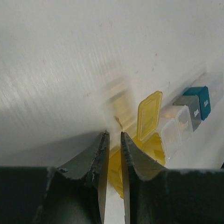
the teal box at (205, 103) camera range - 0.226m
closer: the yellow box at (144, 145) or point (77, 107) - point (77, 107)
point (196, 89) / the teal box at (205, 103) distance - 0.021m
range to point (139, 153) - 0.096m
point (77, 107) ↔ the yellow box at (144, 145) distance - 0.067m
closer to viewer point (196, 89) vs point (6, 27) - point (6, 27)
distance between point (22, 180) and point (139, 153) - 0.071m
